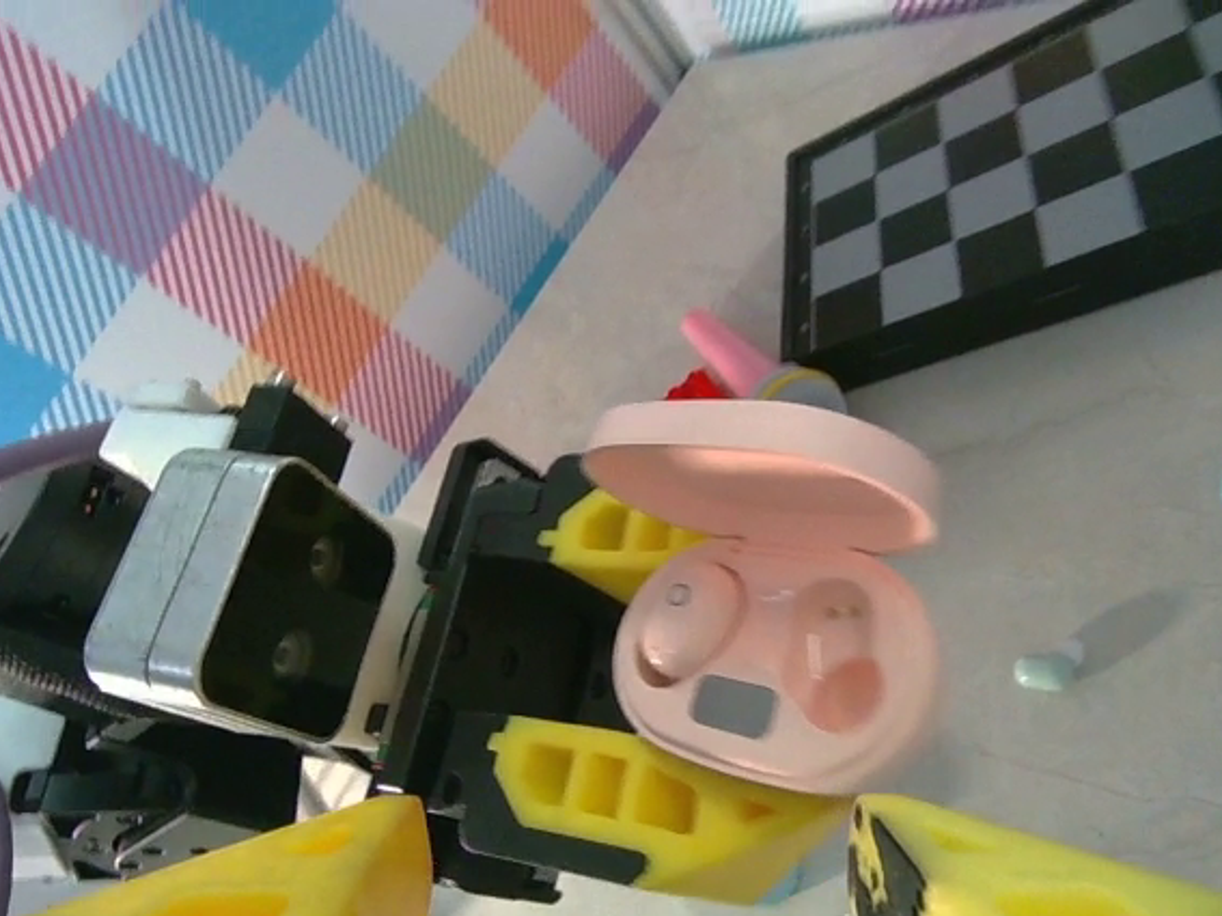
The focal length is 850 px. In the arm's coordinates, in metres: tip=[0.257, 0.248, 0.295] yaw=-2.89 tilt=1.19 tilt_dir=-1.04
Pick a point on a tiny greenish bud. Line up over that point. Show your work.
Tiny greenish bud: pixel (1048, 669)
Spot straight below the gripper: below the image
Gap right in the image: about 0.016 m
Gap up in the image: about 0.128 m
Image right, in the arm's axes = (cos(yaw), sin(yaw)) = (cos(-2.89), sin(-2.89)) = (-0.969, -0.249)
Image up, in the arm's axes = (-sin(yaw), cos(yaw)) = (0.249, -0.969)
Move = gap right * image right + gap up * image up = 0.016 * (-0.969, -0.249) + 0.128 * (0.249, -0.969) = (0.016, -0.128) m
Goal = tip + move = (0.257, 0.248) + (0.016, -0.128) = (0.273, 0.120) m
Length of the move = sqrt(0.016^2 + (-0.128)^2) = 0.129 m
Lined up before the move (within 0.02 m)? 0.129 >= 0.02, so no
